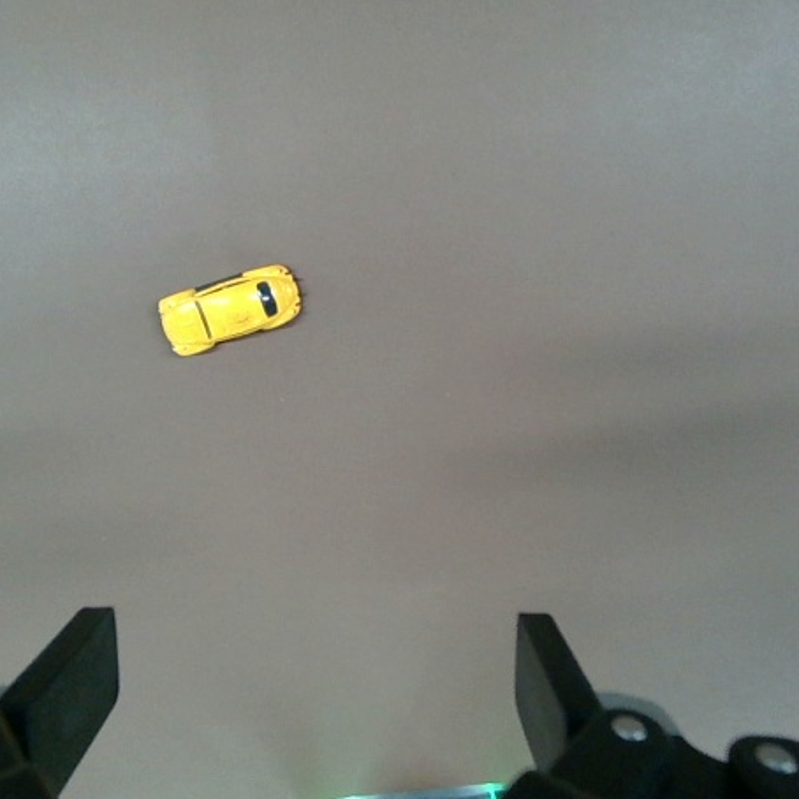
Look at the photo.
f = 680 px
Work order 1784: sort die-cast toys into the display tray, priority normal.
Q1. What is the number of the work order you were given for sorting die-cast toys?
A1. The work order number is 1784.

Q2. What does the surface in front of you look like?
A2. Plain, smooth and grey

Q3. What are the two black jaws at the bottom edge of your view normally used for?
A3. Gripping and picking up objects

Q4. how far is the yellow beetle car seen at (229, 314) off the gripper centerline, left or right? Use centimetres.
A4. left 8.6

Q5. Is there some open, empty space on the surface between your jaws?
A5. Yes, there is.

